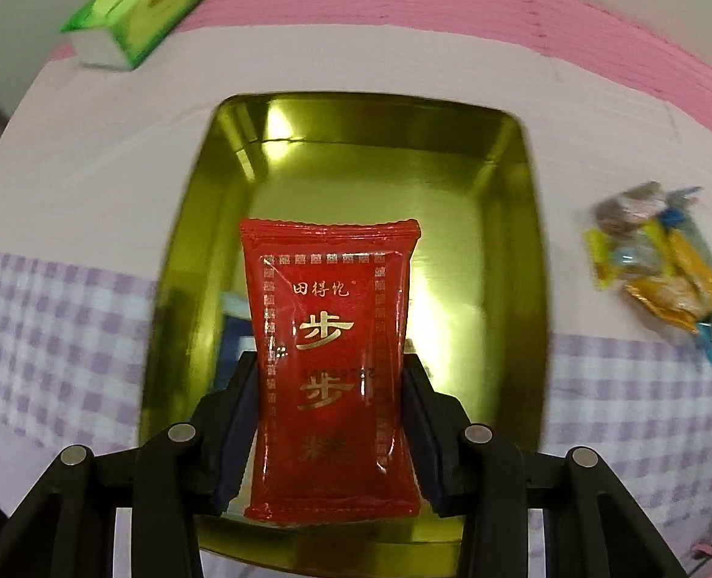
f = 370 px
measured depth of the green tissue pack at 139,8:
0.222 m.
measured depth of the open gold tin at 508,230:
0.209 m.
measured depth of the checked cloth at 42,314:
0.199 m.
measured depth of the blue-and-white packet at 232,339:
0.181 m.
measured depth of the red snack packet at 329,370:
0.105 m.
